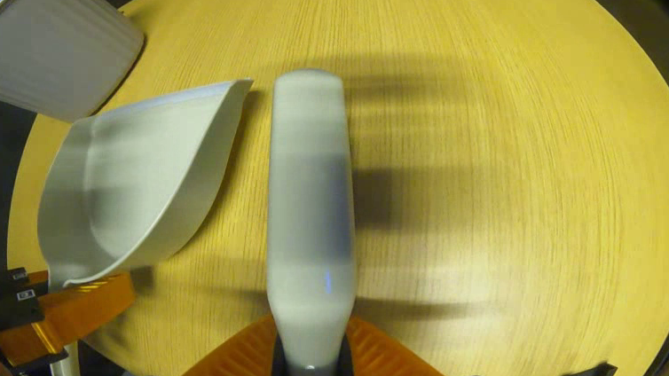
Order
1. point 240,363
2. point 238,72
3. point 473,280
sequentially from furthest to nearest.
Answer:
point 238,72 > point 473,280 > point 240,363

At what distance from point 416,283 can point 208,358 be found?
11.3 cm

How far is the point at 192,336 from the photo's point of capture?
0.16m

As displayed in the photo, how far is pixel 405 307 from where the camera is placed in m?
0.14

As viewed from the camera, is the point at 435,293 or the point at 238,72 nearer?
the point at 435,293

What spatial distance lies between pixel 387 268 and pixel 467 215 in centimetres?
5.6

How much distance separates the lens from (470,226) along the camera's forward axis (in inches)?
5.72

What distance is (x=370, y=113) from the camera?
0.17m

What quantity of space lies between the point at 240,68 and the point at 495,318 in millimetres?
262

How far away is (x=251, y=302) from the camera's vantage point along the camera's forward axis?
0.16m

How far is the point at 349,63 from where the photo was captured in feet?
0.60

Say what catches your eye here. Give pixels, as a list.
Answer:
- broom (310, 210)

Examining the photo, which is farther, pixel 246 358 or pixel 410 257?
pixel 410 257

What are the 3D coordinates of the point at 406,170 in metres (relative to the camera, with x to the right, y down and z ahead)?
(0.042, -0.012, 0.159)

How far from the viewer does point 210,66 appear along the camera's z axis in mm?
204

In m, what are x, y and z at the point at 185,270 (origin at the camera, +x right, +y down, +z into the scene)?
(-0.102, 0.064, 0.169)

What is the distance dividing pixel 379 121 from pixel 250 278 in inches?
5.28

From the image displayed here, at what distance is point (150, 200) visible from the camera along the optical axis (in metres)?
0.17
